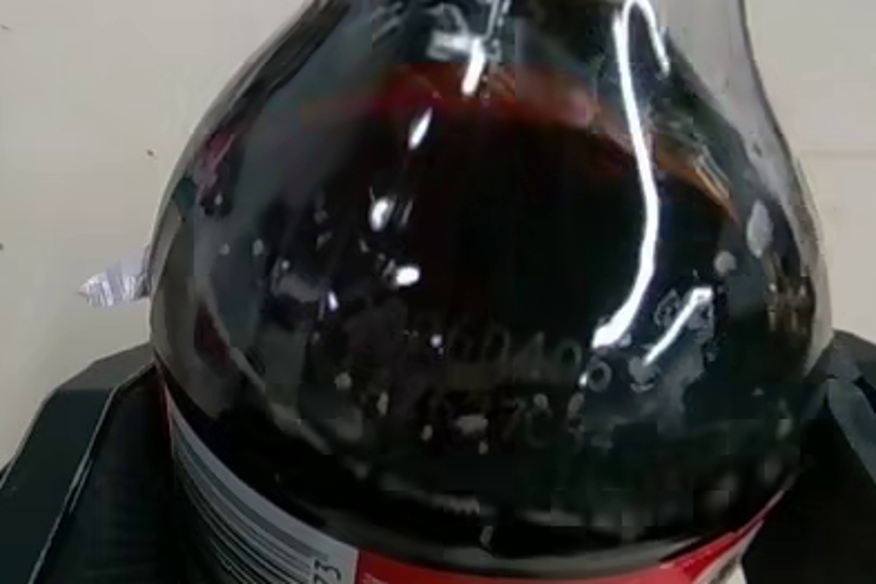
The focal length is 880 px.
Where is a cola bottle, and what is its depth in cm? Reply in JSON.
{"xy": [429, 558], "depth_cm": 6.1}
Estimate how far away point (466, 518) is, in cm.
5.9
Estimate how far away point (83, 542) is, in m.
0.07
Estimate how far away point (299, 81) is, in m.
0.07
